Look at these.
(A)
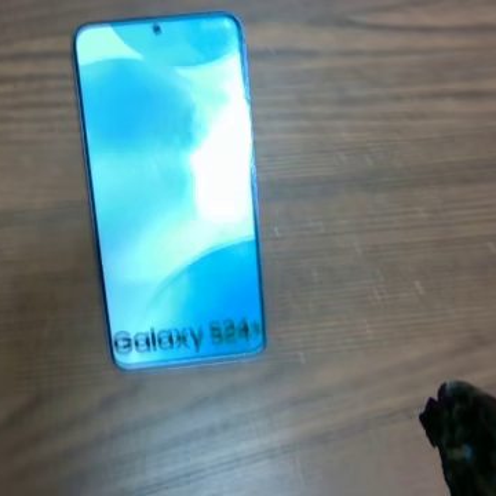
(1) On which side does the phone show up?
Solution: left
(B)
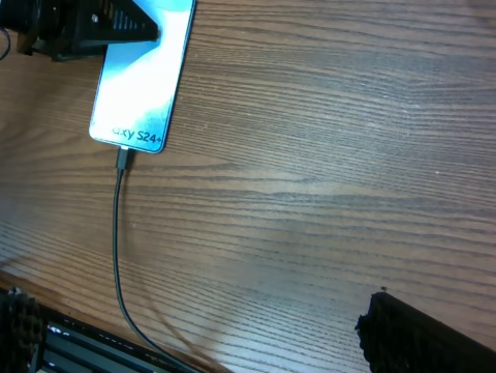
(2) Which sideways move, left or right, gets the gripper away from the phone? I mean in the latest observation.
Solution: right
